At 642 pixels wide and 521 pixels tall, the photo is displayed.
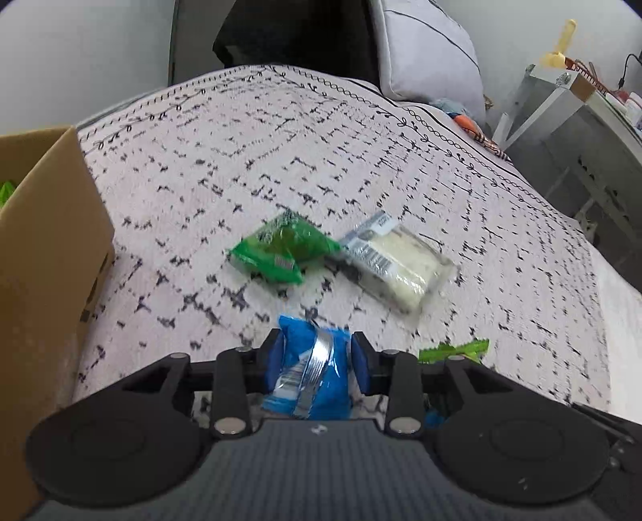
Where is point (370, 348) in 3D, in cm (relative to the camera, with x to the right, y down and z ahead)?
(2.1, 3.2, 11.5)

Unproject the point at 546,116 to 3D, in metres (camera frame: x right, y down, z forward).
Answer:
(0.384, -0.255, 0.343)

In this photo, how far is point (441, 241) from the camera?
0.794 ft

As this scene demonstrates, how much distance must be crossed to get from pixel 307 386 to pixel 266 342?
28 millimetres

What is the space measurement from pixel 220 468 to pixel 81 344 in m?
0.133

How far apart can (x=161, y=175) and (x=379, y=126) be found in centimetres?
26.6

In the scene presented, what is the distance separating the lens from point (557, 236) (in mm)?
306

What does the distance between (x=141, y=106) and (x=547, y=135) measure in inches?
24.38

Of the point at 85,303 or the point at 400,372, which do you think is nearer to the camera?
the point at 400,372

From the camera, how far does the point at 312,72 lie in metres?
0.401

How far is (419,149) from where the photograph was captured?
34.2 cm

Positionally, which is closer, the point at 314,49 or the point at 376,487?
the point at 376,487

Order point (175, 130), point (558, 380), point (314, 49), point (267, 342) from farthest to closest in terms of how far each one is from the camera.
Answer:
1. point (314, 49)
2. point (175, 130)
3. point (558, 380)
4. point (267, 342)

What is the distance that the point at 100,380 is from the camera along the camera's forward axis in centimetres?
11.8

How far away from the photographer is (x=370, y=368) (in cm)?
10.0

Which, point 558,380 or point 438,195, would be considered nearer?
point 558,380

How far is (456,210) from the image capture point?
278 millimetres

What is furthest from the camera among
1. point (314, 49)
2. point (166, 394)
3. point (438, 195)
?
point (314, 49)

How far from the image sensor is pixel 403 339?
0.567 ft

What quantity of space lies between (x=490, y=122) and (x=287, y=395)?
895 millimetres

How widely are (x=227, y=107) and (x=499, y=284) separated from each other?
331 millimetres

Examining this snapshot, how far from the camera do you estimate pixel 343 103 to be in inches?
13.67

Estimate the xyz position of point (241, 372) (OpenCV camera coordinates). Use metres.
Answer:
(-0.023, 0.032, 0.084)
